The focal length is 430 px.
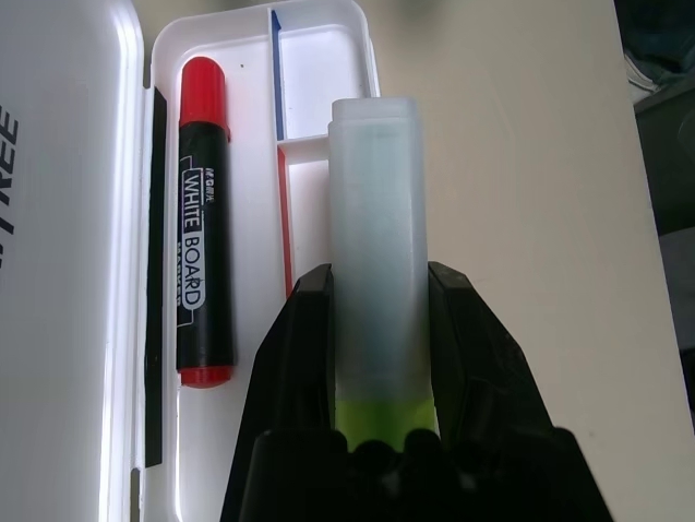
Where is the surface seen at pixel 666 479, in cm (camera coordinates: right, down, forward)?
(10.0, 6.9, 13.4)

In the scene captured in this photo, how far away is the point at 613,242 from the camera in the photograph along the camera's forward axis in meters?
0.155

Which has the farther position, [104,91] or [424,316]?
[104,91]

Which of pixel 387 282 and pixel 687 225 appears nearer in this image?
pixel 387 282

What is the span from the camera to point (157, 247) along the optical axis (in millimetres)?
153

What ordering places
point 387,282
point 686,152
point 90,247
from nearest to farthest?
point 387,282
point 90,247
point 686,152

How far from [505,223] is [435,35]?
0.088 m

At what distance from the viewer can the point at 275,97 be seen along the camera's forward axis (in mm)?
167

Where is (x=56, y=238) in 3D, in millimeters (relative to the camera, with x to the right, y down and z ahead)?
(-83, -6, 122)

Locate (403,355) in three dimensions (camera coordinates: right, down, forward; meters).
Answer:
(0.013, 0.022, 0.102)

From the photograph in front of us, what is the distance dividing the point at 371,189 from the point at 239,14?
0.122m

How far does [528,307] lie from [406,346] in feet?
0.229

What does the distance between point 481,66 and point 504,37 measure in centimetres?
1.7

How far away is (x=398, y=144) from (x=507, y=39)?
0.362ft

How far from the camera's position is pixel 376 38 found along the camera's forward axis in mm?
185

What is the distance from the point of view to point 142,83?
6.40 inches

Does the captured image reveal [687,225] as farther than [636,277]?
Yes

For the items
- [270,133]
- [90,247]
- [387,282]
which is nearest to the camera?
[387,282]

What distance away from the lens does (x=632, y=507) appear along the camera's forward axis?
0.133 m

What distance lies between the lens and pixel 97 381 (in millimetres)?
130

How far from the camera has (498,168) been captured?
0.542 ft

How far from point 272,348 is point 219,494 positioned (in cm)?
8.4

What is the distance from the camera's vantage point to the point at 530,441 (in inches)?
2.43
